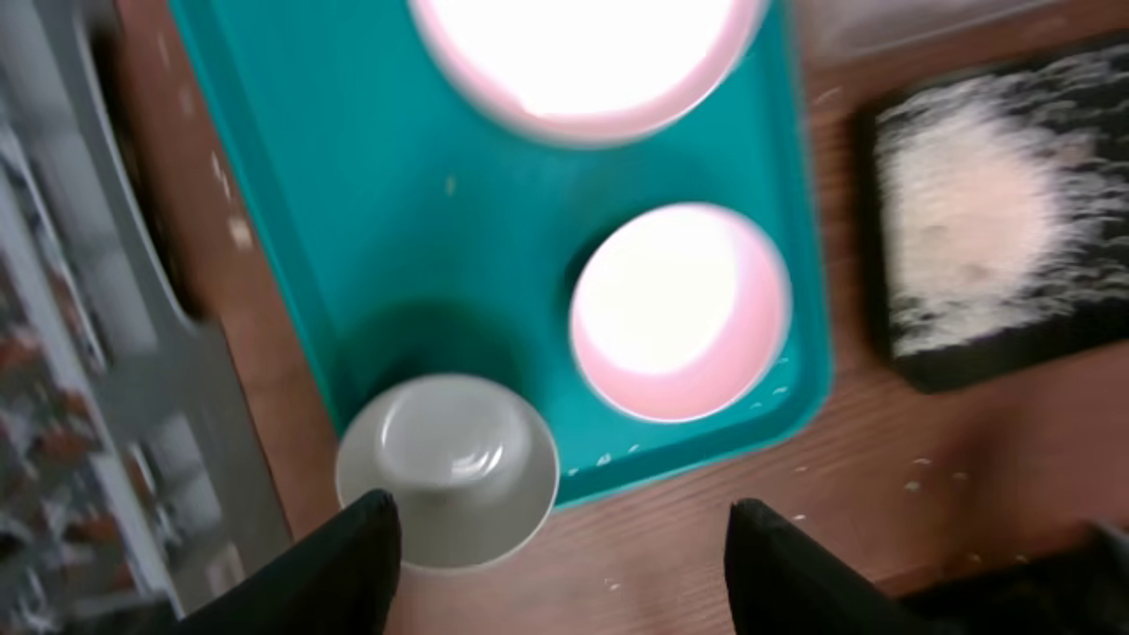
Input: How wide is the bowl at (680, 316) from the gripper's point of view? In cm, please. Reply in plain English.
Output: Just about 12.2 cm.
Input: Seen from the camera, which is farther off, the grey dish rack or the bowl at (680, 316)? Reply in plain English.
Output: The farther one is the bowl.
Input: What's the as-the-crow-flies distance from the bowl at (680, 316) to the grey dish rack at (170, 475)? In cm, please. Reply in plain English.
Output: Roughly 27.5 cm.
